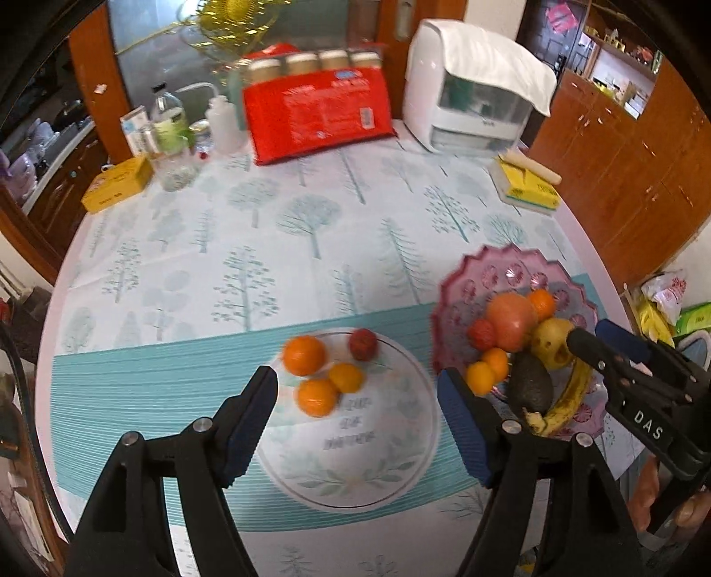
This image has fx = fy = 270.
- With x growing to the right, is centre_x minus the pink fruit bowl seen at [507, 269]'s x less than zero?
- Yes
- If you ran np.fliplr on the photo, which side would the pink fruit bowl seen at [507, 269] appear on, left or right?
- Left
- Would the smaller orange seen at [544, 303] mostly fit inside a crop of the image's right half?
- Yes
